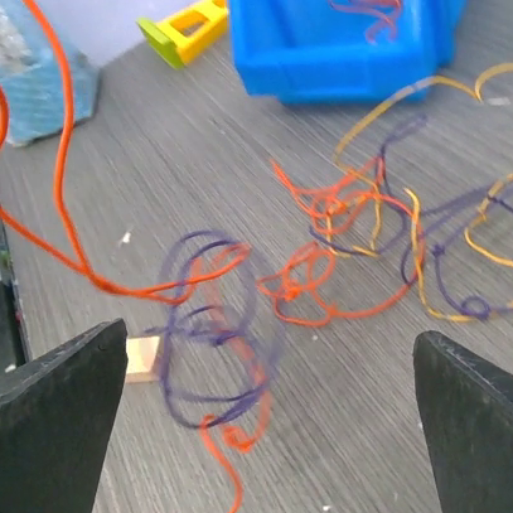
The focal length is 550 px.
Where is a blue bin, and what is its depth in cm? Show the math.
Pixel: (306, 57)
Endpoints: (232, 37), (453, 37)
Apparent span = 453 - 232 = 221 px
Physical span: about 16.8 cm
Depth = focal length * physical span / apparent span = 550 * 16.8 / 221 = 41.8 cm
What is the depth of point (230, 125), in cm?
48.2
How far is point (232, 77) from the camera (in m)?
0.532
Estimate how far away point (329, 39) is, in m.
0.499
